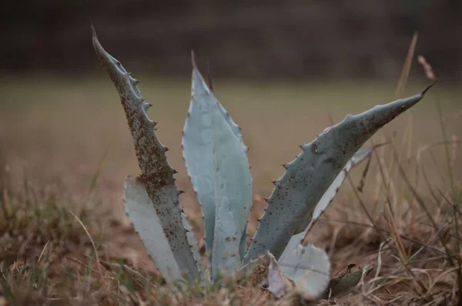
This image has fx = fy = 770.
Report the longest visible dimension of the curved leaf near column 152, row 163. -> It measures roughly 33.0 cm.
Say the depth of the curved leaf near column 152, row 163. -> It's roughly 94.0 cm from the lens.
